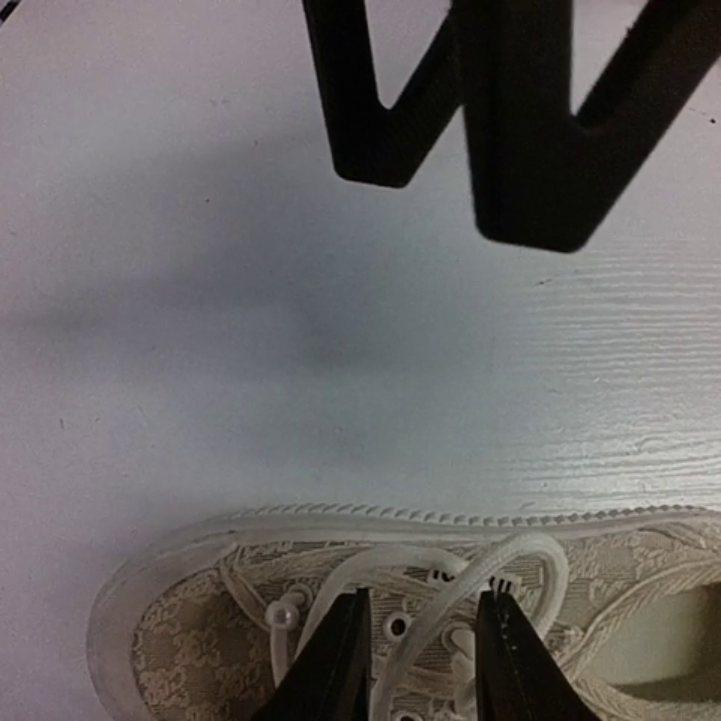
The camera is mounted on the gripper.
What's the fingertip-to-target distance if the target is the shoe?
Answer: 8.8 cm
